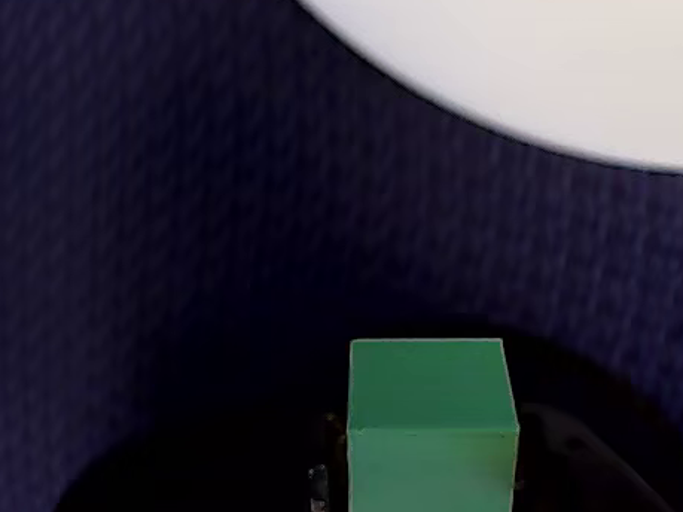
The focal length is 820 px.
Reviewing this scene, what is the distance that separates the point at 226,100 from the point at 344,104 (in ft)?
0.11

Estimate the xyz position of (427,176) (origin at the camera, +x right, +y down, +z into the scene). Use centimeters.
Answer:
(2.3, -2.1, 21.5)

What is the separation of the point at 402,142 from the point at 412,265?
0.113ft

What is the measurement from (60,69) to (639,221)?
0.17 m

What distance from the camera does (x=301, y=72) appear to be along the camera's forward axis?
0.21 m

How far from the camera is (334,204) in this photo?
0.737ft

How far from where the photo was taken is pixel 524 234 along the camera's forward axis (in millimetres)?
213

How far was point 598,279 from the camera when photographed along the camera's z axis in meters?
0.21

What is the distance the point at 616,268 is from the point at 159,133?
13.0 cm

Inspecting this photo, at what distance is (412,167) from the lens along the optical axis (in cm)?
21.5

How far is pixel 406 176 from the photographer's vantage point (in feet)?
0.71

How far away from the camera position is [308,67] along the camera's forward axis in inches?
8.30

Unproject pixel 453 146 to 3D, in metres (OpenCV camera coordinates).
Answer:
(0.029, -0.029, 0.211)

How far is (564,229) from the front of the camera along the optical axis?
0.21m

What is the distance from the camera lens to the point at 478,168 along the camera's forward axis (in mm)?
211

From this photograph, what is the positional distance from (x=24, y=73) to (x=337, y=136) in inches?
3.78

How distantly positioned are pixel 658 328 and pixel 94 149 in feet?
0.55

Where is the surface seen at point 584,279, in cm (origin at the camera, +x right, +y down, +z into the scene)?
(6.5, 0.6, 21.2)
